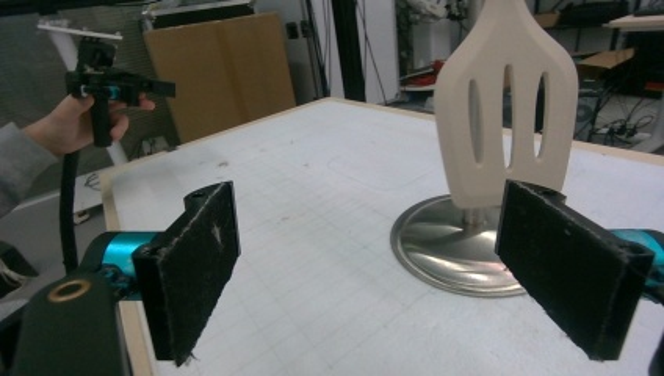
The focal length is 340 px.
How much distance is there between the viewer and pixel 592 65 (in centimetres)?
206.0

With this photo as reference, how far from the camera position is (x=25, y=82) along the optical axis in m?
2.39

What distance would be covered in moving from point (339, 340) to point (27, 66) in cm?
315.8

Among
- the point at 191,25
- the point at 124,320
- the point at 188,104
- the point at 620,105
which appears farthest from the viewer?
the point at 620,105

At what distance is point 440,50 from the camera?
9.899 feet

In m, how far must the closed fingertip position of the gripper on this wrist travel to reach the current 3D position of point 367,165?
0.37

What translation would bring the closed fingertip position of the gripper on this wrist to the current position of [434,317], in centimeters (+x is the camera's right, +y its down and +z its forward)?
(6.4, 8.5, 12.8)

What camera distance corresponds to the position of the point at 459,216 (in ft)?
1.07

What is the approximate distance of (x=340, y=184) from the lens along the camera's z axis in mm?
441

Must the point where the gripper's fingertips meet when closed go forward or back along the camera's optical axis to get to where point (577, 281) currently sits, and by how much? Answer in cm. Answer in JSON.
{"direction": "back", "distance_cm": 4.6}

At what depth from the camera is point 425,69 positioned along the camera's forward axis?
3041mm

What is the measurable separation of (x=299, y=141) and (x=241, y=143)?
0.407ft

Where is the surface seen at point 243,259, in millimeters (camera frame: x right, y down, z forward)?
(-87, 71, 335)

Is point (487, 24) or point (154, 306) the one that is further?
point (487, 24)

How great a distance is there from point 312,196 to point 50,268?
1.74 metres

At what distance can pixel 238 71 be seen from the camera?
77.59 inches

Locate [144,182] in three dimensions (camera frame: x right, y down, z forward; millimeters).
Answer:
(-313, -8, 567)

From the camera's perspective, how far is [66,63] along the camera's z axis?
1.88 m

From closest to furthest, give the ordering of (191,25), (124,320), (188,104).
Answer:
(124,320), (191,25), (188,104)

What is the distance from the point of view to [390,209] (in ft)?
1.22

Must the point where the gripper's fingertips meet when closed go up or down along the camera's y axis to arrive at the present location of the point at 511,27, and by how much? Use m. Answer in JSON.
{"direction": "up", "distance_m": 0.105}

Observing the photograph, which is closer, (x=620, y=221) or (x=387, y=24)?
(x=620, y=221)

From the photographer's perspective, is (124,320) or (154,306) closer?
(154,306)

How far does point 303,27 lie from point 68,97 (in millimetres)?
1984

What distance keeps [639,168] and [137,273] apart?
476 mm

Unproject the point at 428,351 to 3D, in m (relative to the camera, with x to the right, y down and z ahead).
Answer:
(0.062, 0.106, 0.219)

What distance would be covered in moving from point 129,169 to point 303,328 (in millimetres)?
543
